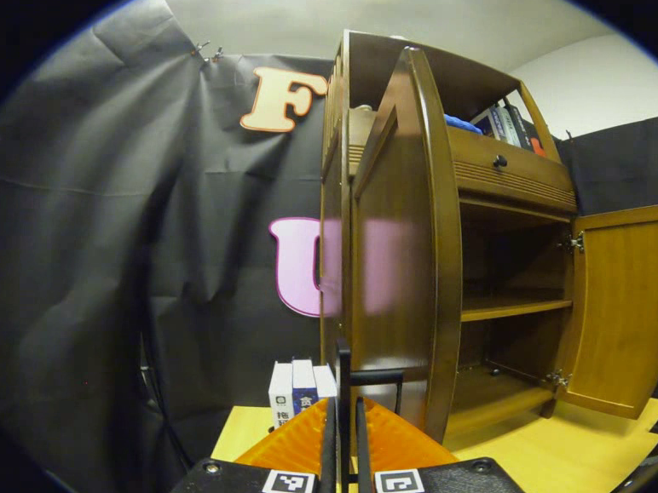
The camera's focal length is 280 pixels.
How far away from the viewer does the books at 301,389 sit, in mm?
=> 341 mm
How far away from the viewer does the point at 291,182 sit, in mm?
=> 745 mm
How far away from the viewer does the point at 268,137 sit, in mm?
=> 732 mm
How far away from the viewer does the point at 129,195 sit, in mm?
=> 409 mm
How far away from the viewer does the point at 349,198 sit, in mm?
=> 386 mm
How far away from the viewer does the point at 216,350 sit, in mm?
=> 632 mm
